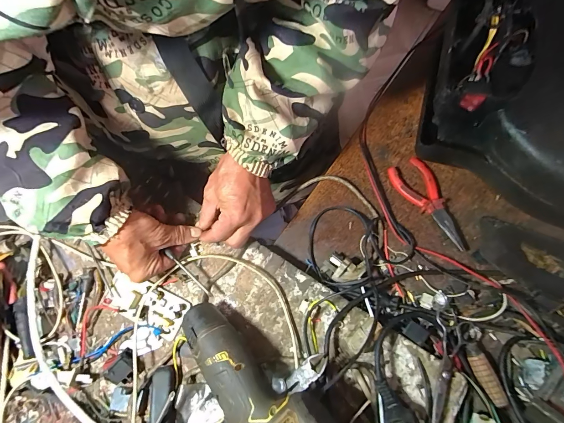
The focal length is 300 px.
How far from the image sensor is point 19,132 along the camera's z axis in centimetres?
27.3

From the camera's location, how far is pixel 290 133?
0.333 m

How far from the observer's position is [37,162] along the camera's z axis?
0.916 ft

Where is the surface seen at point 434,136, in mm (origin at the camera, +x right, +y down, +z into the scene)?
(206, -101, 405)

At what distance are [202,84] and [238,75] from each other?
4.6cm

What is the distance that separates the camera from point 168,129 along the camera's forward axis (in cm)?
39.5

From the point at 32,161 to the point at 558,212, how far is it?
1.791ft

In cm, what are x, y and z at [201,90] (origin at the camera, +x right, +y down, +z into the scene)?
(-9.2, -13.8, 34.3)

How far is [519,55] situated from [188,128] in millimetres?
429

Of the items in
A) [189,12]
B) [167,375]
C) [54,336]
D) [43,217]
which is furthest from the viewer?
[54,336]

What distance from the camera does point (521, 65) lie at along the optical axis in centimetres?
36.6

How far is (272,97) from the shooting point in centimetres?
32.6

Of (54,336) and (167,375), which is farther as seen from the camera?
(54,336)

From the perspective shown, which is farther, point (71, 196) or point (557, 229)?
point (557, 229)

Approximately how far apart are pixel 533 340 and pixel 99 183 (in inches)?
20.48

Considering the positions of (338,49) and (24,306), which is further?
(24,306)

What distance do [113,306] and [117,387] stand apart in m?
0.095

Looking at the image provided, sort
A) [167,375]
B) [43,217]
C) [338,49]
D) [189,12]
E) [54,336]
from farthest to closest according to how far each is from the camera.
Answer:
[54,336], [167,375], [338,49], [43,217], [189,12]

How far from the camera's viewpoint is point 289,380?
0.312 m

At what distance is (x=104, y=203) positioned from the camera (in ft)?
0.984

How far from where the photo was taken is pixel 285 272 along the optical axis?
0.394 m

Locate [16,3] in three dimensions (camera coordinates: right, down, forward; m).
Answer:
(-0.160, -0.125, 0.180)

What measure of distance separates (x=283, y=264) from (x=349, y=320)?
107mm
